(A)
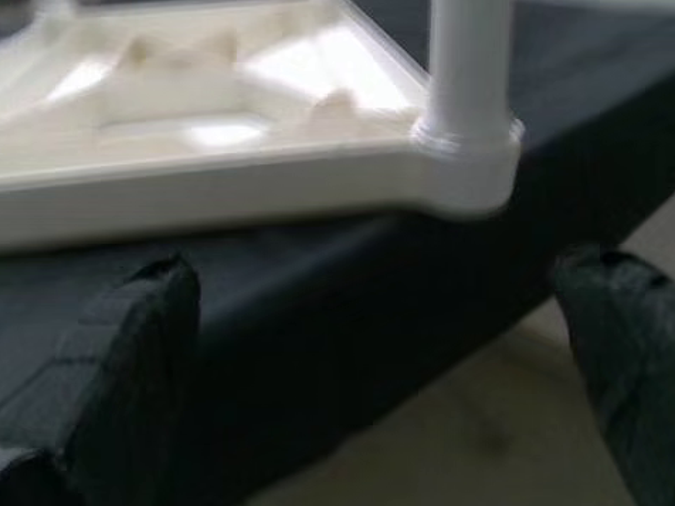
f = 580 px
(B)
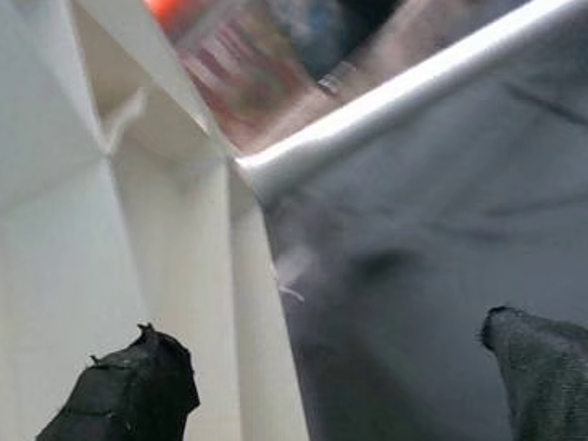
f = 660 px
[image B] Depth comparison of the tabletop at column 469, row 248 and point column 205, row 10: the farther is point column 205, row 10.
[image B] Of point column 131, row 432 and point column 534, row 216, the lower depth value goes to point column 131, row 432.
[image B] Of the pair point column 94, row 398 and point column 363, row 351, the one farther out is point column 363, row 351.
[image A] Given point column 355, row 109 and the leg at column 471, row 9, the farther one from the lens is point column 355, row 109.
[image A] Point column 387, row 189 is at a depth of 25 centimeters.
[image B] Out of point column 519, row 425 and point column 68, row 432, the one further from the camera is point column 519, row 425.
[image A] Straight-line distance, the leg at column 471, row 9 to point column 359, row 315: 13 centimeters.
